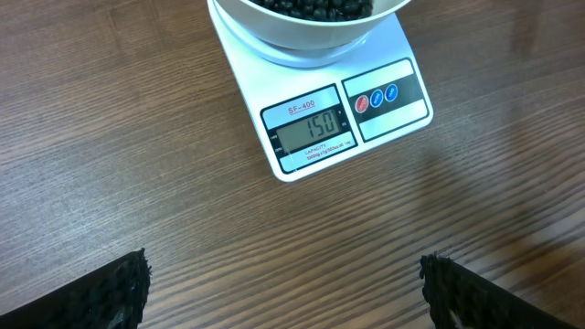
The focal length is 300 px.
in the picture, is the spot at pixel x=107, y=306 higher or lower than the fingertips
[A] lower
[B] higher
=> [A]
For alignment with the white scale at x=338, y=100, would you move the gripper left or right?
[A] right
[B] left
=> [A]
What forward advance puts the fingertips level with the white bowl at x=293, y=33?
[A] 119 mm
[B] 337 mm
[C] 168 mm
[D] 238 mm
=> [A]
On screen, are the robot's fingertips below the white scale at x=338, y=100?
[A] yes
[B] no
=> [A]
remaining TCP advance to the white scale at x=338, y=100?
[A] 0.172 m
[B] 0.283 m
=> [A]
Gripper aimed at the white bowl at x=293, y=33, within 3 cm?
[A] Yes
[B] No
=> [B]
